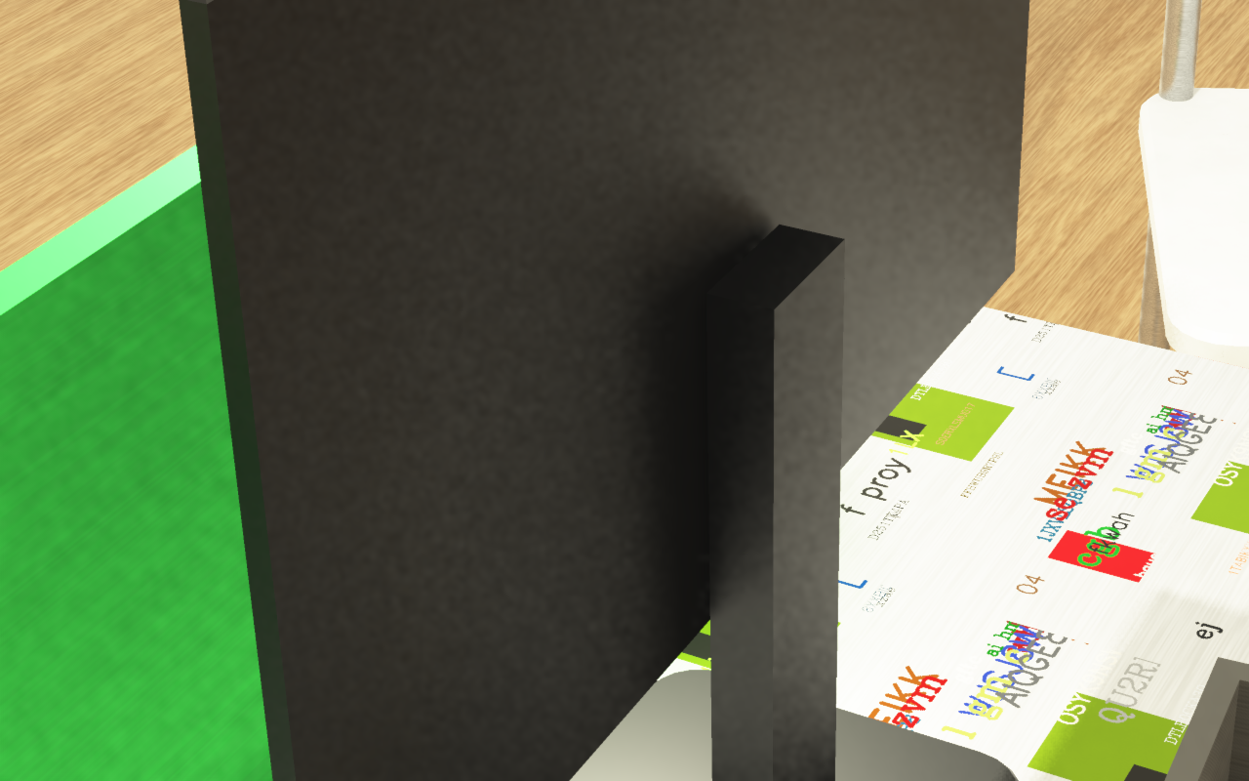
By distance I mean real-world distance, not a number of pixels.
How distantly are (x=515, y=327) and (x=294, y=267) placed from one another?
12.2cm

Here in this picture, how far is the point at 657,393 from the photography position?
0.87 m

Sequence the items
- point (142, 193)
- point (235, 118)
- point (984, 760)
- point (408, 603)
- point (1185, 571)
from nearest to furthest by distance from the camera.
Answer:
point (235, 118)
point (408, 603)
point (142, 193)
point (984, 760)
point (1185, 571)

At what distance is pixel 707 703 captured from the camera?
1133 millimetres

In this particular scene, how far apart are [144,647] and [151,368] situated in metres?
0.11

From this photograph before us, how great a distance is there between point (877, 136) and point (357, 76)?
360 mm

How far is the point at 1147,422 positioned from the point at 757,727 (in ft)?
1.44

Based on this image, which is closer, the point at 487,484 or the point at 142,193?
the point at 487,484

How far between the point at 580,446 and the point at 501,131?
12.8 centimetres

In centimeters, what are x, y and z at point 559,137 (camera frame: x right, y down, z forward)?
(-1.9, -7.3, 77.1)

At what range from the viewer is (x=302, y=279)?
0.67 m

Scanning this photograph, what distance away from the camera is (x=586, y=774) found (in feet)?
3.59

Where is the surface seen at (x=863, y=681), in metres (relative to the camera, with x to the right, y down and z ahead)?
(0.104, 0.127, 1.159)

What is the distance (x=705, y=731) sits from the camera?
3.663 ft

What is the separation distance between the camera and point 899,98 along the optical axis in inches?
39.43

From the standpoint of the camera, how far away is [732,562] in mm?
934

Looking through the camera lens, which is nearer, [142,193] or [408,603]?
[408,603]

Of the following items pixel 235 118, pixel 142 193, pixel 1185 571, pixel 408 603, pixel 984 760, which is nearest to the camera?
pixel 235 118

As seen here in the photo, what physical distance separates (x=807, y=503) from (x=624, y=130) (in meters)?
0.19

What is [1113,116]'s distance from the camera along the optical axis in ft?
10.56

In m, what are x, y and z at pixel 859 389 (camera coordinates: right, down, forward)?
(0.091, -0.001, 1.036)

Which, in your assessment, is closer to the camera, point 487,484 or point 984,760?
point 487,484

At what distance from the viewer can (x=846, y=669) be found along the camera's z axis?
1.17 metres
